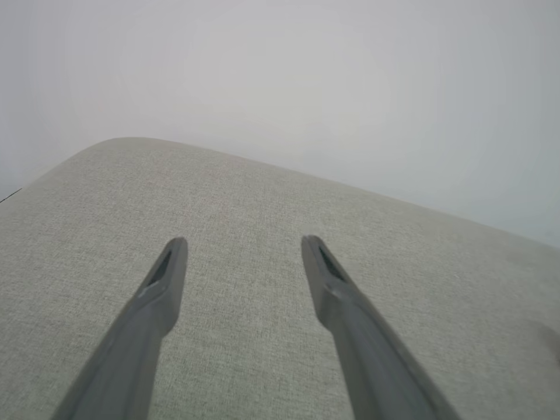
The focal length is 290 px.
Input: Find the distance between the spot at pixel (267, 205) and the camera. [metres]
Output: about 0.324 metres
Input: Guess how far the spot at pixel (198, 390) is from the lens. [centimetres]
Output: about 16.1 centimetres
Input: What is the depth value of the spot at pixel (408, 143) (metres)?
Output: about 0.580 metres
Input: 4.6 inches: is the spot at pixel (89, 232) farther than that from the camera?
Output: yes
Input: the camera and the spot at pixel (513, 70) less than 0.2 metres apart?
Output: no
